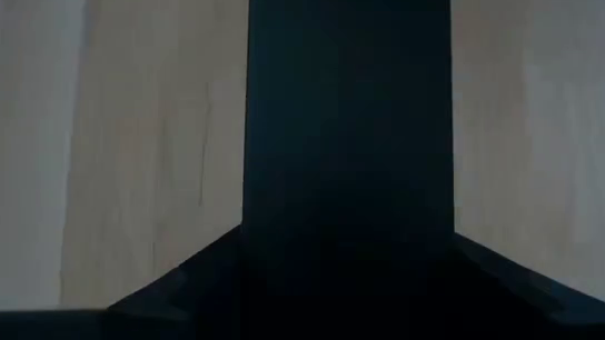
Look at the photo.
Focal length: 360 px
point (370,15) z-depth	8.9 cm
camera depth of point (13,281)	17.2 cm
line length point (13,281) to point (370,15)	19.9 cm
